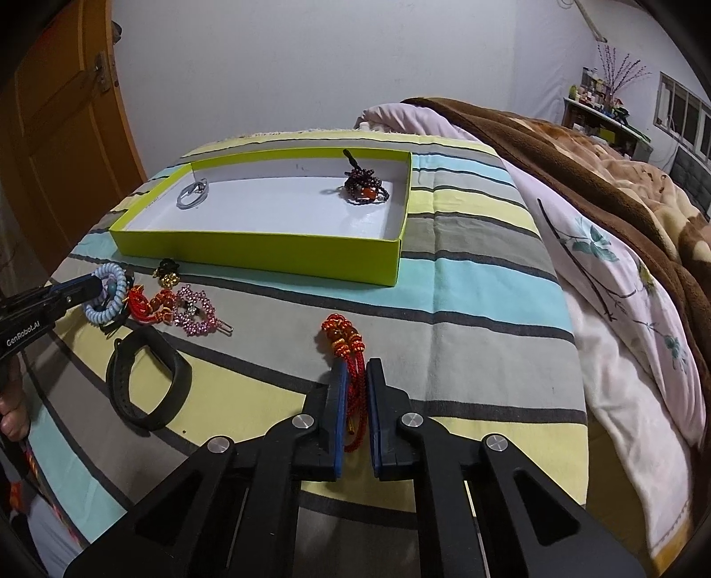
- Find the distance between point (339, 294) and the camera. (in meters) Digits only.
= 0.162
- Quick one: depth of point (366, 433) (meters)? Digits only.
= 0.109
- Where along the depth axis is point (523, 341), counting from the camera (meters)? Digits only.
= 0.130
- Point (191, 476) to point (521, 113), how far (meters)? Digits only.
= 2.156
